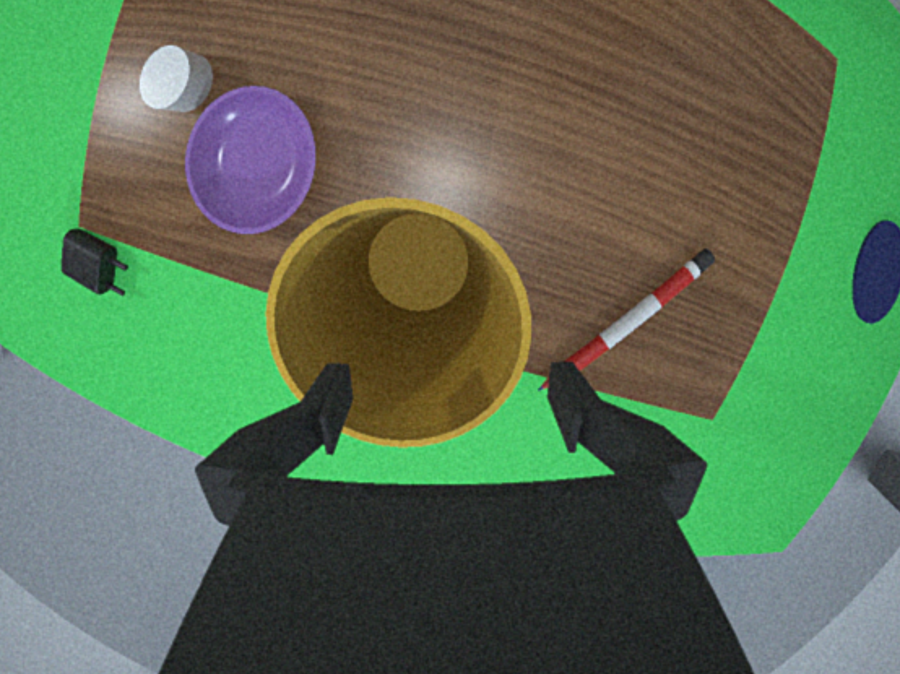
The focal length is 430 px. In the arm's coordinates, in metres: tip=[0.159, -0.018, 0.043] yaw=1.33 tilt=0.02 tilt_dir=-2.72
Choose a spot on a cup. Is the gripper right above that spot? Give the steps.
Cup: at (402, 319)
Spot straight below the gripper: (450, 285)
Error right in the image ≈ -0.026 m
Error up in the image ≈ -0.015 m
Image right, in the arm's axes = (cos(yaw), sin(yaw)) = (cos(1.33), sin(1.33)) = (0.238, 0.971)
Image up, in the arm's axes = (-sin(yaw), cos(yaw)) = (-0.971, 0.238)
Move = error right * image right + error up * image up = -0.026 * (0.238, 0.971) + (-0.015) * (-0.971, 0.238) = (0.008, -0.029) m
New position = tip + move = (0.159, -0.018) + (0.008, -0.029) = (0.167, -0.047) m
Distance to move = sqrt(0.008^2 + (-0.029)^2) = 0.030 m
Lined up (within 0.02 m)? 0.030 >= 0.02, so no
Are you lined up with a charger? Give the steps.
Charger: at (90, 262)
Spot straight below the gripper: (450, 285)
Error right in the image ≈ -0.239 m
Error up in the image ≈ 0.025 m
Image right, in the arm's axes = (cos(yaw), sin(yaw)) = (cos(1.33), sin(1.33)) = (0.238, 0.971)
Image up, in the arm's axes = (-sin(yaw), cos(yaw)) = (-0.971, 0.238)
Move = error right * image right + error up * image up = -0.239 * (0.238, 0.971) + 0.025 * (-0.971, 0.238) = (-0.081, -0.226) m
New position = tip + move = (0.159, -0.018) + (-0.081, -0.226) = (0.078, -0.244) m
Distance to move = sqrt((-0.081)^2 + (-0.226)^2) = 0.240 m
Lined up (within 0.02 m)? 0.240 >= 0.02, so no
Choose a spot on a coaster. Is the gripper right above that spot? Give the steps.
Coaster: at (879, 272)
Spot straight below the gripper: (450, 285)
Error right in the image ≈ 0.365 m
Error up in the image ≈ 0.012 m
Image right, in the arm's axes = (cos(yaw), sin(yaw)) = (cos(1.33), sin(1.33)) = (0.238, 0.971)
Image up, in the arm's axes = (-sin(yaw), cos(yaw)) = (-0.971, 0.238)
Move = error right * image right + error up * image up = 0.365 * (0.238, 0.971) + 0.012 * (-0.971, 0.238) = (0.075, 0.357) m
New position = tip + move = (0.159, -0.018) + (0.075, 0.357) = (0.234, 0.339) m
Distance to move = sqrt(0.075^2 + 0.357^2) = 0.365 m
Lined up (within 0.02 m)? 0.365 >= 0.02, so no
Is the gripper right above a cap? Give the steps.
Cap: at (176, 80)
Spot straight below the gripper: (450, 285)
Error right in the image ≈ -0.147 m
Error up in the image ≈ 0.126 m
Image right, in the arm's axes = (cos(yaw), sin(yaw)) = (cos(1.33), sin(1.33)) = (0.238, 0.971)
Image up, in the arm's axes = (-sin(yaw), cos(yaw)) = (-0.971, 0.238)
Move = error right * image right + error up * image up = -0.147 * (0.238, 0.971) + 0.126 * (-0.971, 0.238) = (-0.157, -0.113) m
New position = tip + move = (0.159, -0.018) + (-0.157, -0.113) = (0.002, -0.131) m
Distance to move = sqrt((-0.157)^2 + (-0.113)^2) = 0.193 m
Lined up (within 0.02 m)? 0.193 >= 0.02, so no
